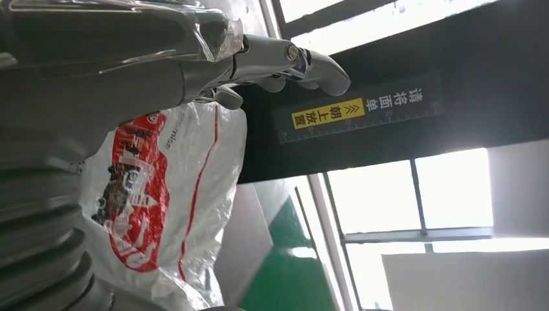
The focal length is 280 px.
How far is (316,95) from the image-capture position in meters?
0.365

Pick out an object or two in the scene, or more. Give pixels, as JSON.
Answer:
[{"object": "package", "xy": [168, 195]}, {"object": "yellow label", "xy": [358, 107]}]
